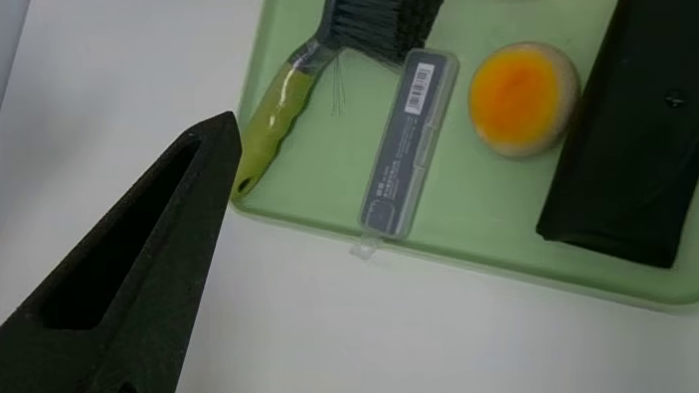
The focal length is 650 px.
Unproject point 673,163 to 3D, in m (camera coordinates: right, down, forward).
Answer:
(0.161, -0.016, 0.303)

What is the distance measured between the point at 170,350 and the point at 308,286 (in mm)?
385

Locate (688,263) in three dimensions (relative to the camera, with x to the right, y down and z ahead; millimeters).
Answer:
(177, 35, 319)

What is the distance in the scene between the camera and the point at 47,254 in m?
0.69

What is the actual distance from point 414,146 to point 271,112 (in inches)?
4.84

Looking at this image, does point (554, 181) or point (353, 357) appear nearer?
point (554, 181)

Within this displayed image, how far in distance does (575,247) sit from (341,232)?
0.548 ft

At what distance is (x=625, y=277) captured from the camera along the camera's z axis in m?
0.34

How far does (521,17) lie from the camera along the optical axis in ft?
1.31

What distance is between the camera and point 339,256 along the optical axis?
0.46m

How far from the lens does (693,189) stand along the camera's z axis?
0.31 metres

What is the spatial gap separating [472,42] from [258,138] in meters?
0.18

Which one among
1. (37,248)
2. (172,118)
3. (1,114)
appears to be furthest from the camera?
(1,114)

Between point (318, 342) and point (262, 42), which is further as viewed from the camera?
point (262, 42)

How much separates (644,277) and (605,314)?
0.03m

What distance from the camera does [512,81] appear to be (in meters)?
0.36

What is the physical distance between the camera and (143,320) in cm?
8.4

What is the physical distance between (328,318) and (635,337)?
211 millimetres

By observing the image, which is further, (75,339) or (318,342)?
(318,342)

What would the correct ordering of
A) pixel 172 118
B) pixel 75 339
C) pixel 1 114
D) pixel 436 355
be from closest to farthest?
pixel 75 339
pixel 436 355
pixel 172 118
pixel 1 114

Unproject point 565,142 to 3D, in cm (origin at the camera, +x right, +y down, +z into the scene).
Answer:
(11.7, -2.9, 33.8)

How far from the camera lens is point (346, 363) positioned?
0.45 meters

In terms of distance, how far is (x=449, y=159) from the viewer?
416 millimetres
